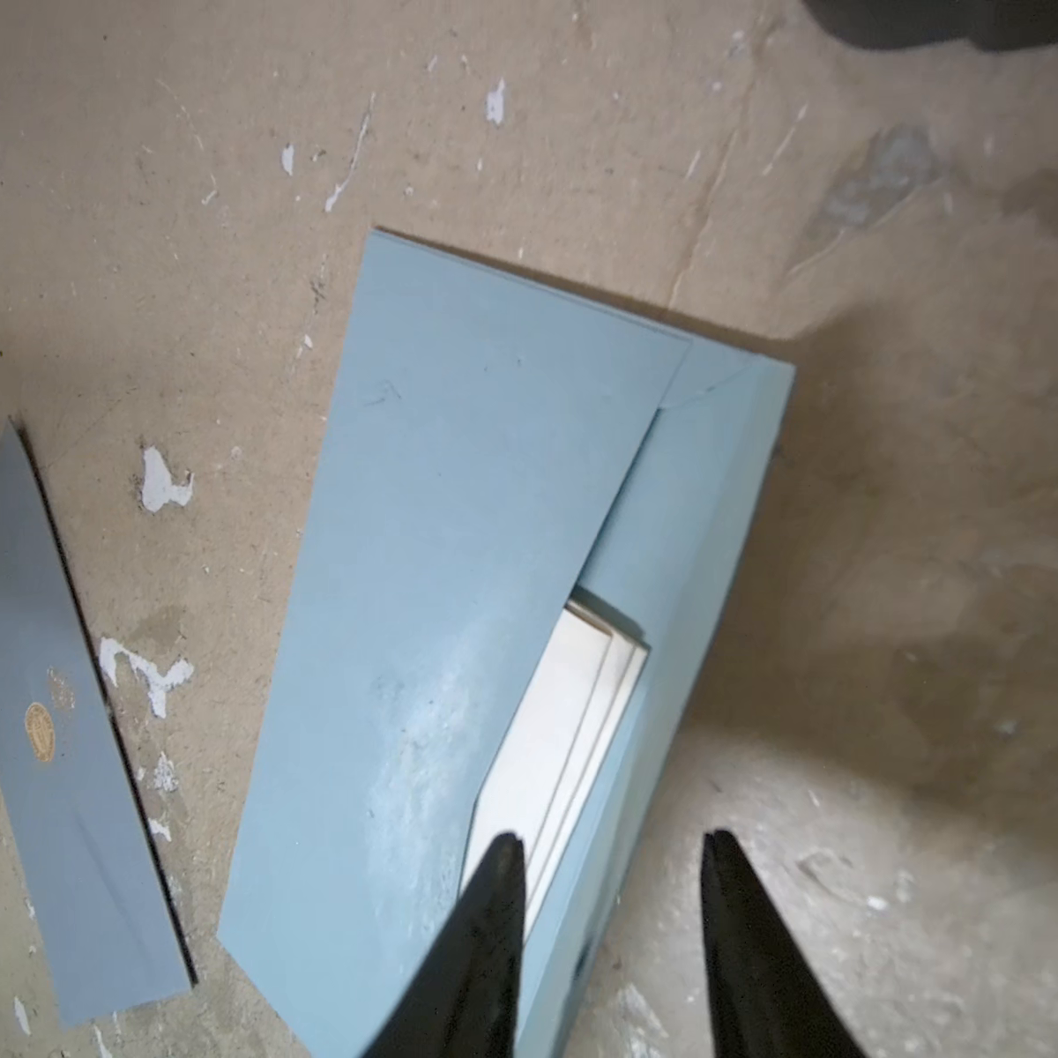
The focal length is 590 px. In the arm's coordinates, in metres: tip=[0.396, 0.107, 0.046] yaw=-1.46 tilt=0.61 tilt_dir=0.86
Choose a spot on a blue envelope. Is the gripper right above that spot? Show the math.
Blue envelope: at (549, 443)
Going straight down, the gripper lands at: (682, 776)
Offset right in the picture ≈ -0.030 m
Offset up in the picture ≈ 0.067 m
Picture right, in the arm's axes = (cos(yaw), sin(yaw)) = (cos(-1.46), sin(-1.46)) = (0.111, -0.994)
Picture up, in the arm's axes = (-sin(yaw), cos(yaw)) = (0.994, 0.111)
Move = offset right × picture right + offset up × picture up = -0.030 × (0.111, -0.994) + 0.067 × (0.994, 0.111) = (0.063, 0.037) m
Goal = tip + move = (0.396, 0.107) + (0.063, 0.037) = (0.459, 0.144) m
Distance to move = √(0.063² + 0.037²) = 0.073 m
Lined up (within 0.02 m)? 0.073 ≥ 0.02, so no
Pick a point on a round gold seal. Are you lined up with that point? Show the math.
Round gold seal: at (38, 721)
Going straight down, the gripper lands at: (682, 776)
Offset right in the picture ≈ -0.286 m
Offset up in the picture ≈ -0.033 m, ignoring height (the point only appears above the landing spot because of the viewpoint)
Picture right, in the arm's axes = (cos(yaw), sin(yaw)) = (cos(-1.46), sin(-1.46)) = (0.111, -0.994)
Picture up, in the arm's axes = (-sin(yaw), cos(yaw)) = (0.994, 0.111)
Move = offset right × picture right + offset up × picture up = -0.286 × (0.111, -0.994) + (-0.033) × (0.994, 0.111) = (-0.065, 0.281) m
Goal = tip + move = (0.396, 0.107) + (-0.065, 0.281) = (0.331, 0.388) m
Distance to move = √((-0.065)² + 0.281²) = 0.288 m
Lined up (within 0.02 m)? 0.288 ≥ 0.02, so no
